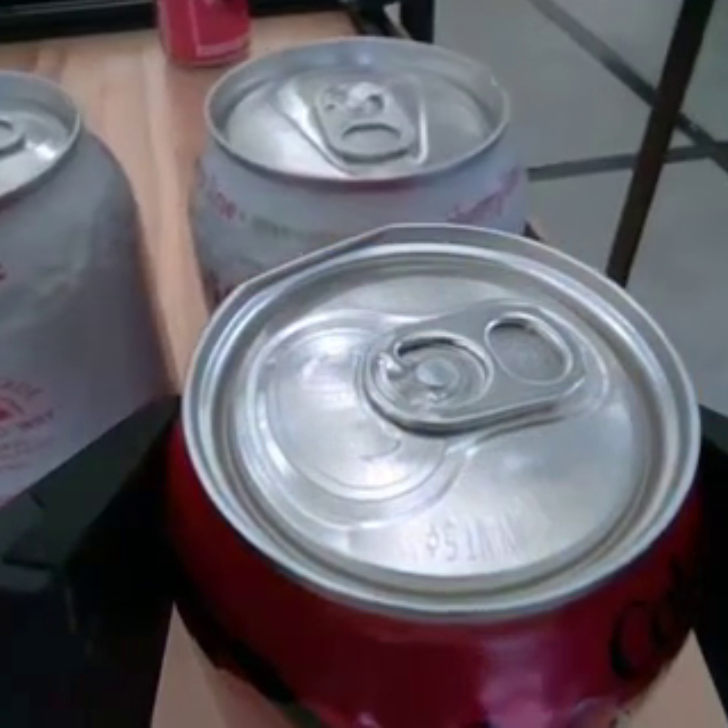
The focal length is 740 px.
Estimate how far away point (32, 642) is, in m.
0.062
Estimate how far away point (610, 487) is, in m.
0.076
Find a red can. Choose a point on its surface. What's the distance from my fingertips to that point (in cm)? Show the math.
Where the fingertips would meet: at (404, 443), depth ≈ 10.9 cm
Red can: at (442, 456), depth ≈ 7.9 cm
Forward = object depth - fingertip depth = 7.9 - 10.9 = -3.0 cm
Right of the fingertips ≈ 0.1 cm
Down from the fingertips ≈ -0.4 cm
Distance = √(forward² + right² + down²) = √((-3.0)² + 0.1² + (-0.4)²) = 3.0 cm
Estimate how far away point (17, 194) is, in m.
0.119
